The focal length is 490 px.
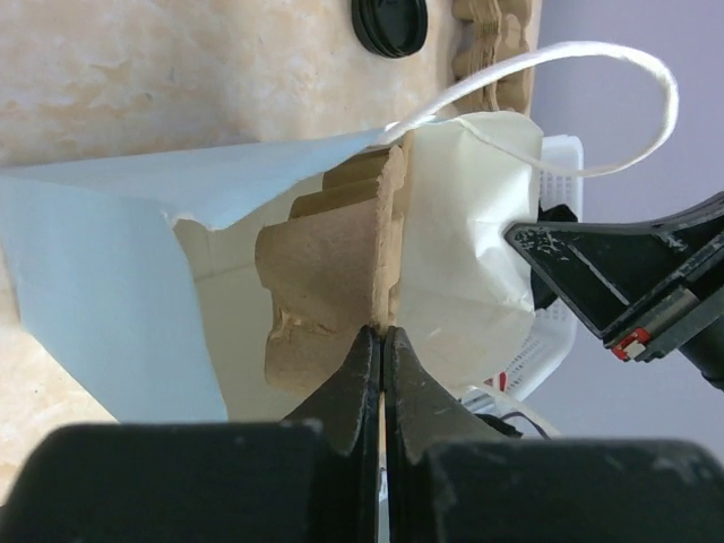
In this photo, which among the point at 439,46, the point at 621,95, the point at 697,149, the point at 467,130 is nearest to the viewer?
the point at 467,130

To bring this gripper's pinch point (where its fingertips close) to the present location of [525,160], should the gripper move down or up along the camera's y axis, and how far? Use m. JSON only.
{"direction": "up", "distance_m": 0.084}

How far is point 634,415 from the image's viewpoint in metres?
0.775

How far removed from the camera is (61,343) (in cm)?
27.8

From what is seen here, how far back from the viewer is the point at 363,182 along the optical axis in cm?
16.4

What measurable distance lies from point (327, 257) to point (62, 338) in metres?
0.199

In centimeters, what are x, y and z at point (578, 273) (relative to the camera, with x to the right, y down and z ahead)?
(12.4, 0.1, 27.3)

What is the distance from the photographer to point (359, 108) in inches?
20.72

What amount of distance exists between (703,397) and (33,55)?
2.895 feet

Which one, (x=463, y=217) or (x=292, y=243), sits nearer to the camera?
(x=292, y=243)

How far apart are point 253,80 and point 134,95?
4.21 inches

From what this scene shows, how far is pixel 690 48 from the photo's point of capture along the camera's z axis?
696mm

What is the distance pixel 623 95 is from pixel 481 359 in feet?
2.292

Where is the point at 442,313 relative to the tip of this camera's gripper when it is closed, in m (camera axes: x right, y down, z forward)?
(0.043, 0.006, 0.146)

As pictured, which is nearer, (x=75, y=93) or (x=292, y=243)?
(x=292, y=243)

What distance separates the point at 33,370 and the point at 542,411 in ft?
2.628

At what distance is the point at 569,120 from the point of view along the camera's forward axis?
0.827 metres

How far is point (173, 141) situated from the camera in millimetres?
391

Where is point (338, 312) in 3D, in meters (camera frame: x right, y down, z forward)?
(-0.007, 0.013, 0.159)

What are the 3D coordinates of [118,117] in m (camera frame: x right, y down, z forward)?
(-0.176, -0.112, 0.359)

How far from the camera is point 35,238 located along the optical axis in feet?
0.873

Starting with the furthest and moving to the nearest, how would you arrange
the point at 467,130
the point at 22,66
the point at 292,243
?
the point at 22,66 → the point at 467,130 → the point at 292,243

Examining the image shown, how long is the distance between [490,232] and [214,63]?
10.68 inches

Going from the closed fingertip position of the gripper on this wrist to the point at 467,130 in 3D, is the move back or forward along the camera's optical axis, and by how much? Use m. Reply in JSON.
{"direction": "forward", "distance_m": 0.120}

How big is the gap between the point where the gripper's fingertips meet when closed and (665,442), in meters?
0.118

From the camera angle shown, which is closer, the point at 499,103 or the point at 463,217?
the point at 463,217

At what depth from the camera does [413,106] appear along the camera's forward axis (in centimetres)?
58.8
